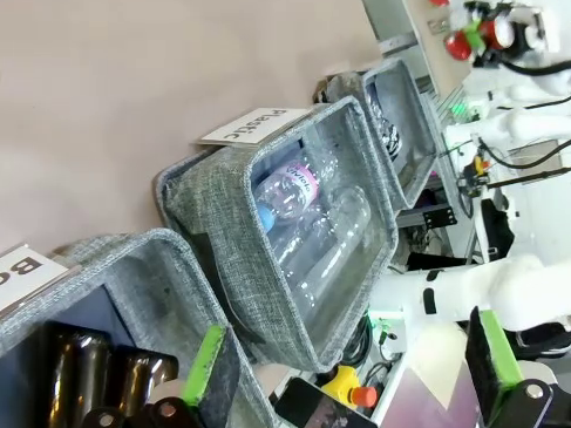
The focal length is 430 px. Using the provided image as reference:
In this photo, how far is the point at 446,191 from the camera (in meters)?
1.864

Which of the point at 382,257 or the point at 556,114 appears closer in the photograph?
the point at 382,257

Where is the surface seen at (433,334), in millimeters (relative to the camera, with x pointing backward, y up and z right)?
(-1011, -307, 377)

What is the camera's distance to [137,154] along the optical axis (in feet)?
1.217

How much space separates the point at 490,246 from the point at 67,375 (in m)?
2.087

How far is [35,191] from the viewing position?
28.7cm

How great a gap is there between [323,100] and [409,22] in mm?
1268

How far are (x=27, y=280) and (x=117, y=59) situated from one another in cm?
23.5

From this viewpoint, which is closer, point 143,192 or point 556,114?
point 143,192

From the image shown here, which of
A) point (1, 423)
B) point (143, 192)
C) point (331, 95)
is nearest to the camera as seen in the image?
point (1, 423)

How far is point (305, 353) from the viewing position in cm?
36.7

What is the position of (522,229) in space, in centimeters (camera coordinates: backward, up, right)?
(-298.9, -11.8, 186.1)

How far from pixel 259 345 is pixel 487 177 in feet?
6.641

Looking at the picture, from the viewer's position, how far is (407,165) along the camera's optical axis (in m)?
0.852

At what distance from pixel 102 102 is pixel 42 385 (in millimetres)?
242

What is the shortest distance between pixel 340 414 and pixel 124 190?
1.497 ft

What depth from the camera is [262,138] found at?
15.78 inches

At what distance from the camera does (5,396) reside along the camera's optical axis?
23.4 cm

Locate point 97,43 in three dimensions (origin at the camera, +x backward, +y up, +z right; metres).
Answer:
(-0.346, 0.158, -0.173)

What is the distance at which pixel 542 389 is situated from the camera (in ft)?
0.285

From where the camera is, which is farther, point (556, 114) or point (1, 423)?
point (556, 114)

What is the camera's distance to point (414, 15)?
1649 millimetres

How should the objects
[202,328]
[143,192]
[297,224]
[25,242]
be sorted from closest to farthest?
[25,242], [202,328], [143,192], [297,224]
